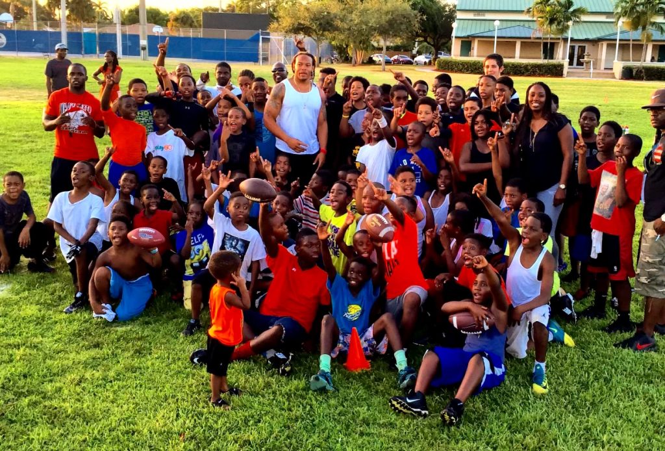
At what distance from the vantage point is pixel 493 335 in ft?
15.2

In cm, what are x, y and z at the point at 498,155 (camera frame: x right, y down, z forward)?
(162, -68, 603)

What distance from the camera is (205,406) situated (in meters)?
4.29

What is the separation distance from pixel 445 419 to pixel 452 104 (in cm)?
422

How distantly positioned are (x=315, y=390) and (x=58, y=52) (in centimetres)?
1258

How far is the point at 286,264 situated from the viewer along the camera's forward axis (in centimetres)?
534

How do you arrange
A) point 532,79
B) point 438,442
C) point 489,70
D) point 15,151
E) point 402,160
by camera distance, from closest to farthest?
point 438,442 < point 402,160 < point 489,70 < point 15,151 < point 532,79

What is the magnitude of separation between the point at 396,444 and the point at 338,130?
173 inches

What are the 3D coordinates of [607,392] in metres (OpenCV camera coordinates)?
(2.03, 1.23, 4.55)

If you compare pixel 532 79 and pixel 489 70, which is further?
pixel 532 79

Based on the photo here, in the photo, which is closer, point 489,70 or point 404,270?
point 404,270

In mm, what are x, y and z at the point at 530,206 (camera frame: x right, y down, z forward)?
(1694, -164, 5270)

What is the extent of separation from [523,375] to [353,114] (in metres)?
3.77

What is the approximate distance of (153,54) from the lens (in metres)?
54.7

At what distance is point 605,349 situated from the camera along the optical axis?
523cm

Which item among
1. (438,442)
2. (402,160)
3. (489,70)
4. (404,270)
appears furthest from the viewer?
(489,70)

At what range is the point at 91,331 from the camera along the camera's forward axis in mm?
5492

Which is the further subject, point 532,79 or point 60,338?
point 532,79

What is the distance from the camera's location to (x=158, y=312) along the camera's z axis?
595 cm

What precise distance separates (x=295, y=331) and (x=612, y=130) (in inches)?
145

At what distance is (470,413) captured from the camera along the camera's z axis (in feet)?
14.0

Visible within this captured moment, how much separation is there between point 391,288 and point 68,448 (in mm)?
2652

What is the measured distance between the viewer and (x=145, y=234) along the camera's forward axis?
5.65m
